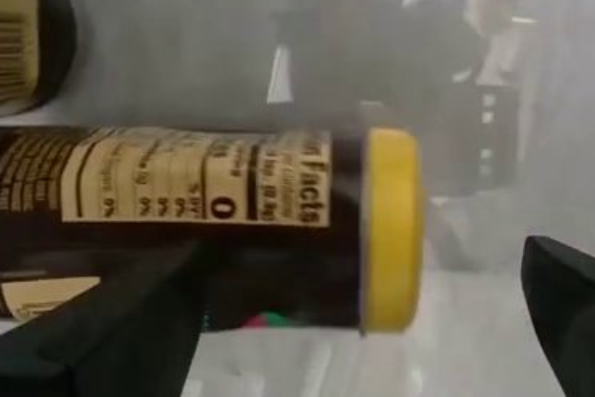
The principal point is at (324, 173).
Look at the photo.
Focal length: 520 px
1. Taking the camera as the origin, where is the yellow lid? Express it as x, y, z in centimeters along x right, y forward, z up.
(1.4, 10.8, -1.1)
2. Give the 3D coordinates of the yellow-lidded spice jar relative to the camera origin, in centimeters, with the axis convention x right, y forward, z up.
(-3.4, 11.0, -1.1)
